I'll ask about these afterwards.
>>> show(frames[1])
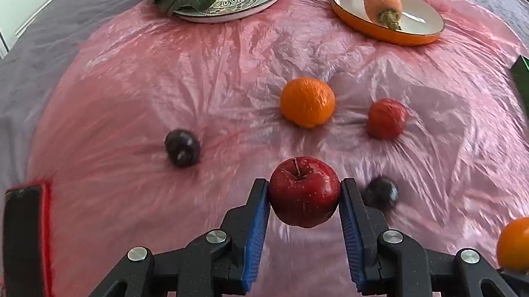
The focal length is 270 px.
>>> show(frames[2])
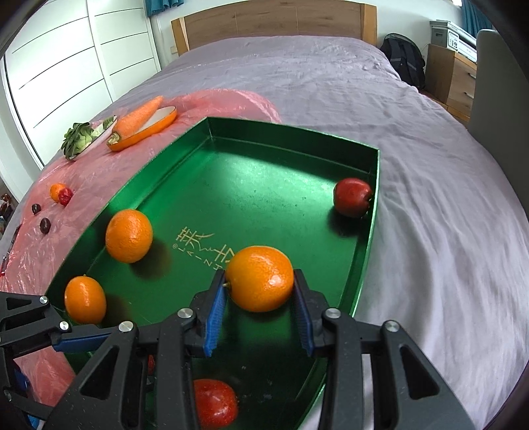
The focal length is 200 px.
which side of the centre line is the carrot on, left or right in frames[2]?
left

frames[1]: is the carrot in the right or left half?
right

